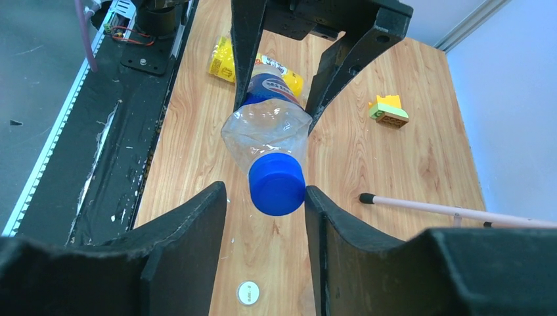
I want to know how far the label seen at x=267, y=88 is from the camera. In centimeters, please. The label seen at x=267, y=88 sits about 23.1 cm away.
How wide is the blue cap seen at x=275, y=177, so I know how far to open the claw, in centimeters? 2.8 cm wide.
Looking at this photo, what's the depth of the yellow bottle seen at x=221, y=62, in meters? 0.474 m, roughly.
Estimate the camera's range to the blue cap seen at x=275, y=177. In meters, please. Approximately 0.139 m.
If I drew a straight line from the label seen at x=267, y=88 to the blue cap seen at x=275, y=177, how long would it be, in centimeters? I'd say 11.3 cm.
